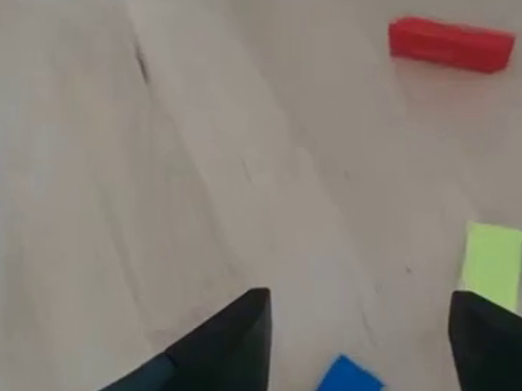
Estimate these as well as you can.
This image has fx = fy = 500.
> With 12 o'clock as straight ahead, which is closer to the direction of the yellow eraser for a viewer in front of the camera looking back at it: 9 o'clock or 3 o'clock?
9 o'clock
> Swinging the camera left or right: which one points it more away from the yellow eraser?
Left
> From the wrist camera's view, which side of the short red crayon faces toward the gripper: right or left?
Left
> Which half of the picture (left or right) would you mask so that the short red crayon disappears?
Right
